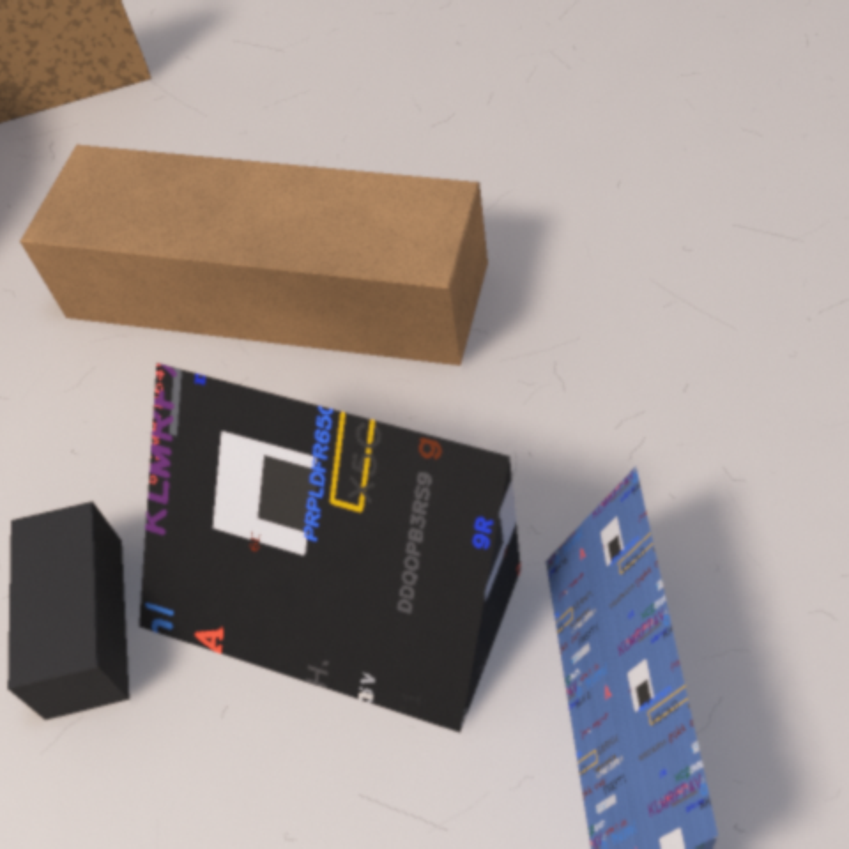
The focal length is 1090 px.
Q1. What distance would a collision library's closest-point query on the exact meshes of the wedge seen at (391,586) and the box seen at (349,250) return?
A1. ~70 millimeters

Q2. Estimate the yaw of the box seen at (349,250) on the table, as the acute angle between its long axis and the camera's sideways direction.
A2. ~13°

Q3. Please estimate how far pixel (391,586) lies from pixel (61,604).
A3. ~114 millimeters

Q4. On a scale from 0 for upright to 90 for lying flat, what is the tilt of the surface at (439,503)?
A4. ~39°

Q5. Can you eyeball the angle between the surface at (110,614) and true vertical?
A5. ~0°

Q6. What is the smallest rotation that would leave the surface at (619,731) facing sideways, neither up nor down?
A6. ~28°

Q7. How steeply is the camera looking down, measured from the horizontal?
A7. ~55°

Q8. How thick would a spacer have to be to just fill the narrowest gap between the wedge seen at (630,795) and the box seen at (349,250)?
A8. ~97 millimeters

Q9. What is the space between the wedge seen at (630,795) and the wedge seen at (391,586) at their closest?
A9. ~9 millimeters

